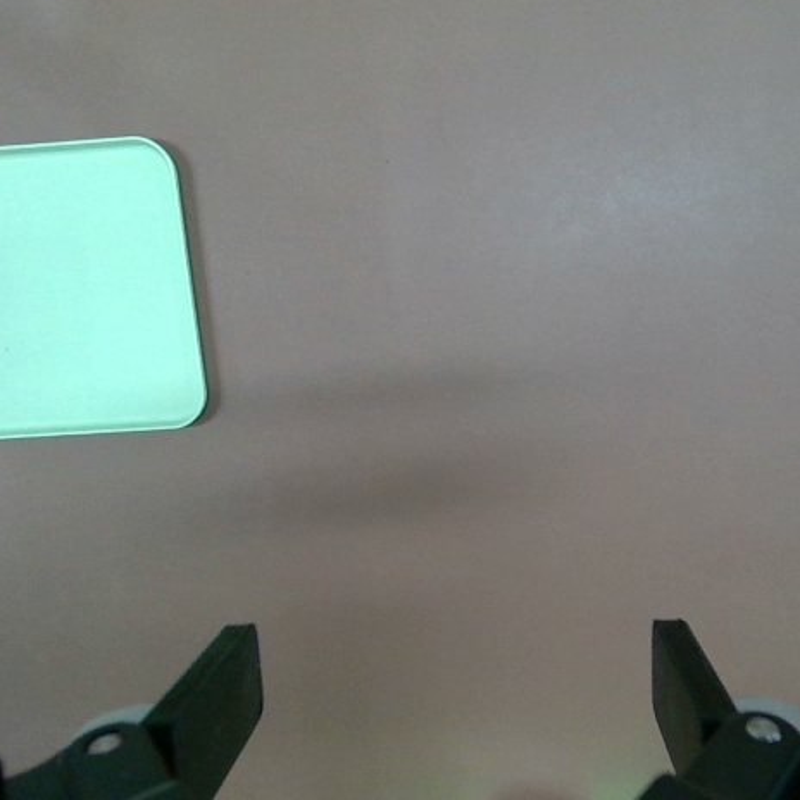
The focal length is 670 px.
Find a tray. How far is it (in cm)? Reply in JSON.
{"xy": [69, 290], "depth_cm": 61.5}
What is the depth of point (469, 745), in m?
0.68
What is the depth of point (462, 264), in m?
0.60
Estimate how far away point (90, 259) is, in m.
0.61
